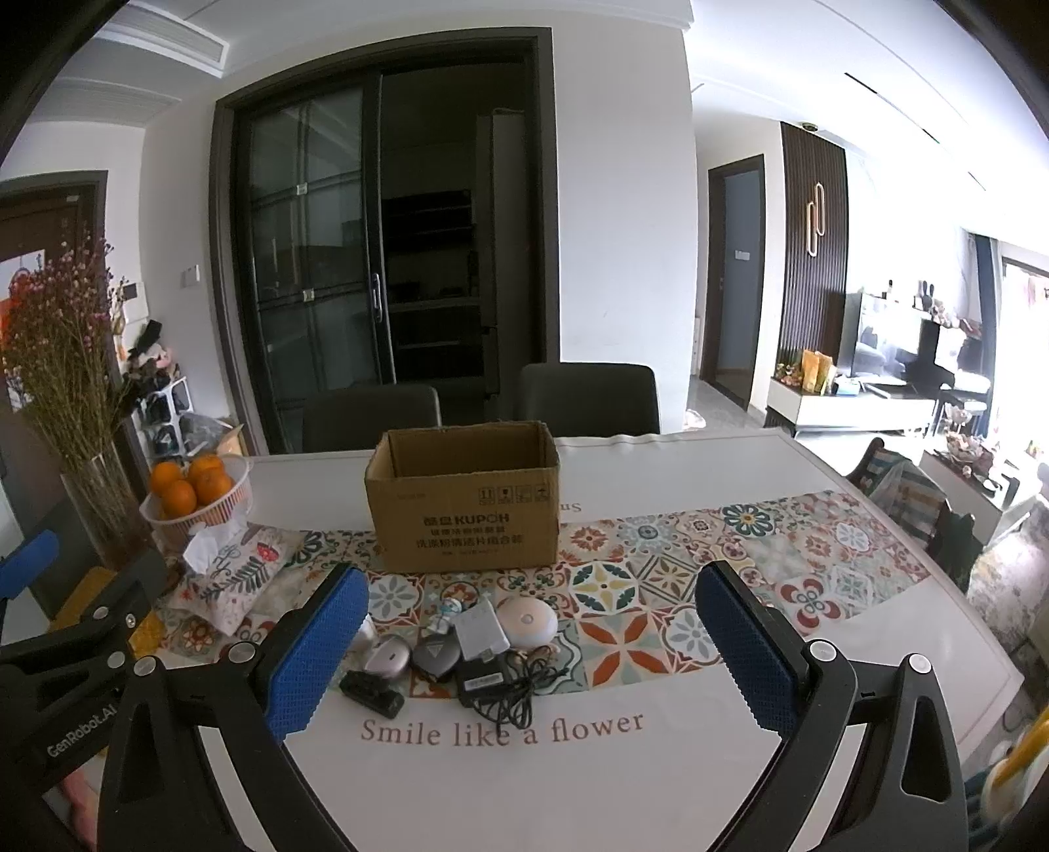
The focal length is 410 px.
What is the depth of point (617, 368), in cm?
102.6
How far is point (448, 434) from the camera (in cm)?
57.9
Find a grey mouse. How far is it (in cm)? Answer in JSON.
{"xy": [436, 657], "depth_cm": 36.7}
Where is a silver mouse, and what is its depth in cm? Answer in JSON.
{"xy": [387, 654], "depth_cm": 36.4}
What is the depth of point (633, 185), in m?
1.324
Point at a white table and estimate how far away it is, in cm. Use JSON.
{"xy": [591, 774], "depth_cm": 27.1}
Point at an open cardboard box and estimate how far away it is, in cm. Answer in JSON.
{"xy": [464, 505], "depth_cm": 46.7}
